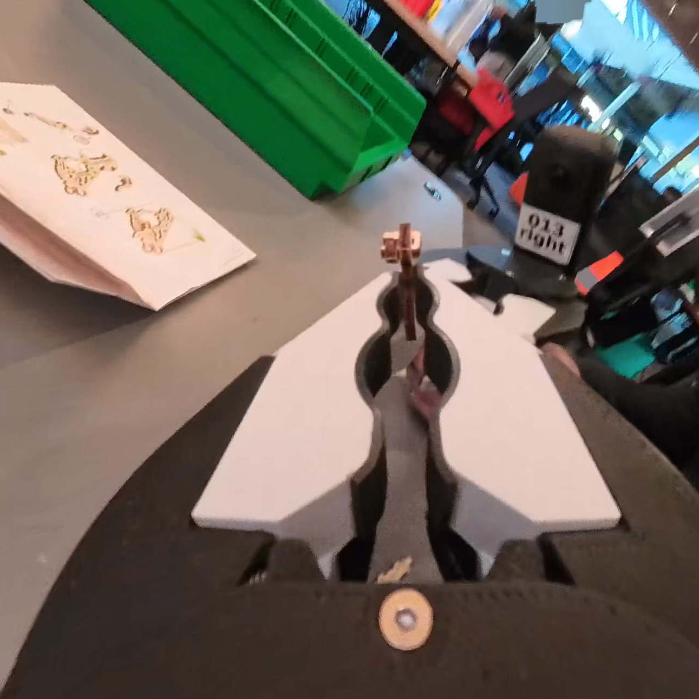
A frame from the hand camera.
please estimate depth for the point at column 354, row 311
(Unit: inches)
About 4.3 inches
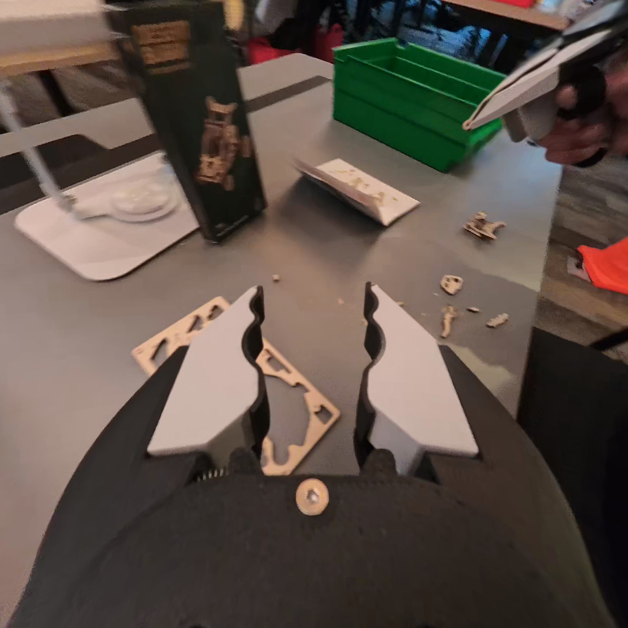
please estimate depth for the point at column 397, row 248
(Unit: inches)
About 13.6 inches
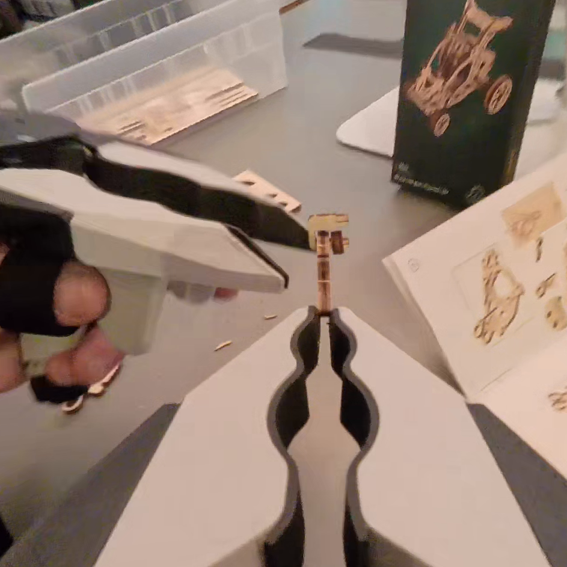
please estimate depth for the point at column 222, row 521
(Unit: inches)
About 2.7 inches
